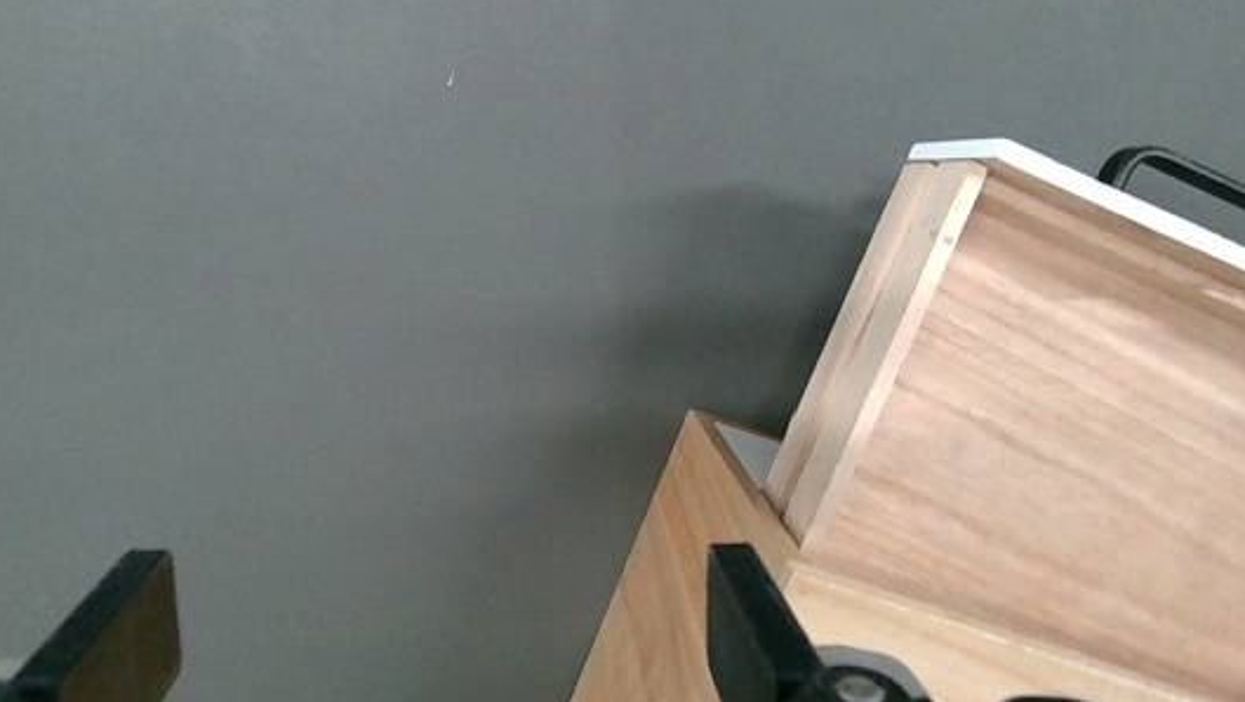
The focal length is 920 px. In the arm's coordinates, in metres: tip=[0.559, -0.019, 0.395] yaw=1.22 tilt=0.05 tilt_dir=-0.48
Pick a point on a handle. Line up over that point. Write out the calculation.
Handle: pixel (1163, 159)
Spot straight below the gripper: (492, 271)
Gap right in the image ≈ 0.315 m
Gap up in the image ≈ 0.068 m
Image right, in the arm's axes = (cos(yaw), sin(yaw)) = (cos(1.22), sin(1.22)) = (0.344, 0.939)
Image up, in the arm's axes = (-sin(yaw), cos(yaw)) = (-0.939, 0.344)
Move = gap right × image right + gap up × image up = 0.315 × (0.344, 0.939) + 0.068 × (-0.939, 0.344) = (0.045, 0.319) m
Goal = tip + move = (0.559, -0.019) + (0.045, 0.319) = (0.604, 0.300) m
Length of the move = √(0.045² + 0.319²) = 0.322 m
Lined up before moving (within 0.02 m)? 0.322 ≥ 0.02, so no
